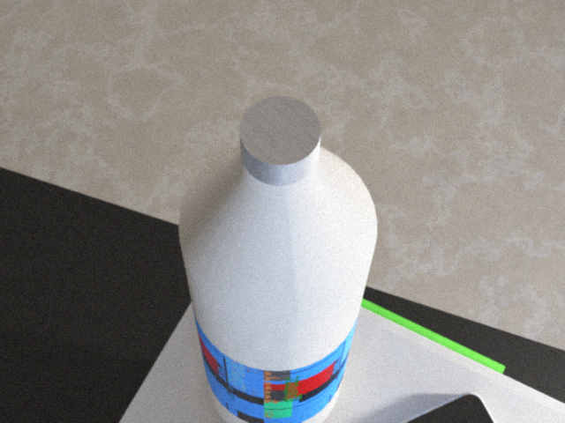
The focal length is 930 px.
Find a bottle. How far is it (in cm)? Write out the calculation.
Pixel: (276, 266)
Edges: (184, 259), (371, 259)
Apparent span = 371 − 184 = 187 px
Real span ≈ 8.1 cm
Distance = focal length × real span ÷ apparent span = 930 × 8.1 ÷ 187 = 40.3 cm
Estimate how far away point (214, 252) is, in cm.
38.8
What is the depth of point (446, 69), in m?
1.974
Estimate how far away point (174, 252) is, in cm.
103.5
